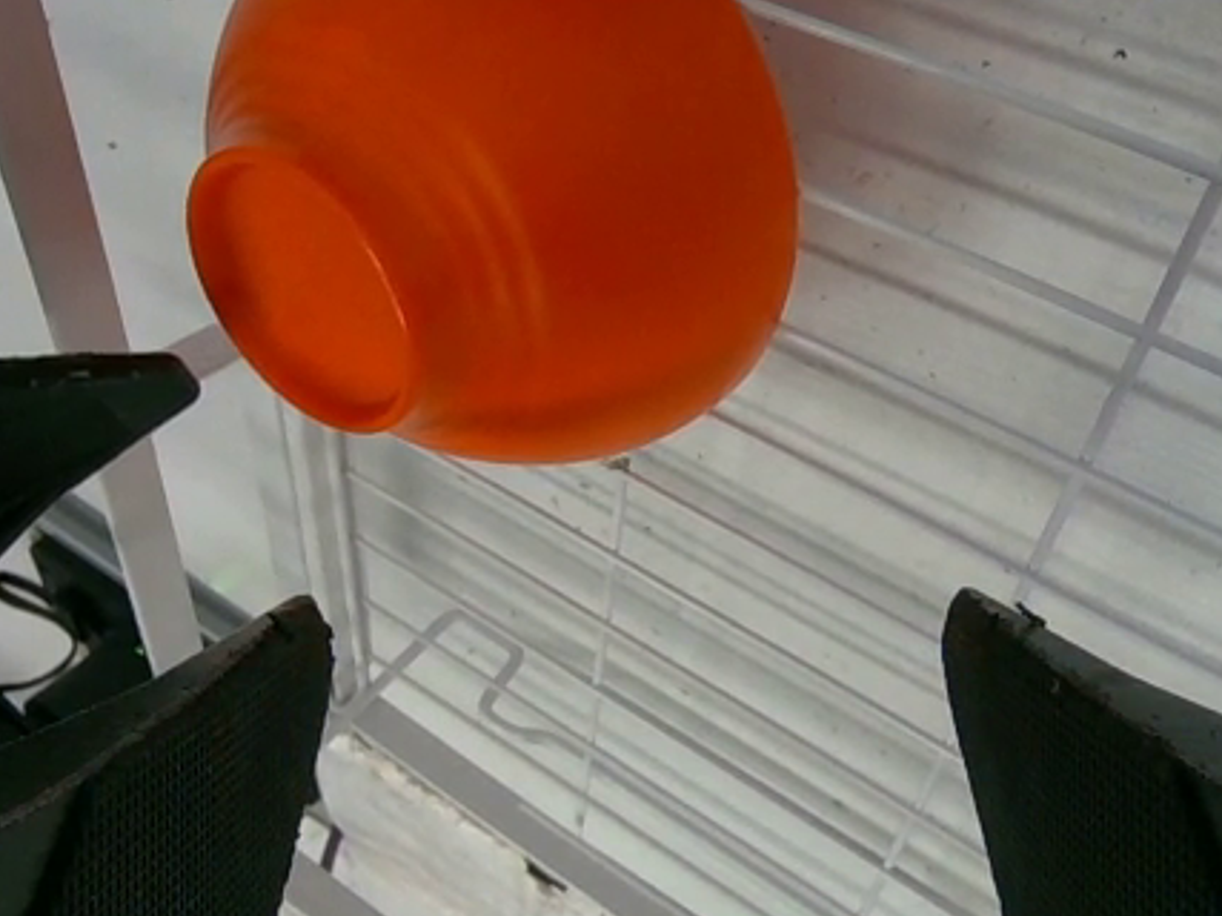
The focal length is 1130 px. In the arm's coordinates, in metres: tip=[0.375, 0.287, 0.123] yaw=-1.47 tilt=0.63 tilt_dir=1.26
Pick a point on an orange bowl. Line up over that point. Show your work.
Orange bowl: pixel (499, 156)
Going straight down, the gripper lands at: (954, 266)
Offset right in the image ≈ -0.037 m
Offset up in the image ≈ 0.045 m
Image right, in the arm's axes = (cos(yaw), sin(yaw)) = (cos(-1.47), sin(-1.47)) = (0.101, -0.995)
Image up, in the arm's axes = (-sin(yaw), cos(yaw)) = (0.995, 0.101)
Move = offset right × image right + offset up × image up = -0.037 × (0.101, -0.995) + 0.045 × (0.995, 0.101) = (0.041, 0.041) m
New position = tip + move = (0.375, 0.287) + (0.041, 0.041) = (0.416, 0.328) m
Length of the move = √(0.041² + 0.041²) = 0.058 m
Lined up before moving (within 0.02 m)? 0.058 ≥ 0.02, so no
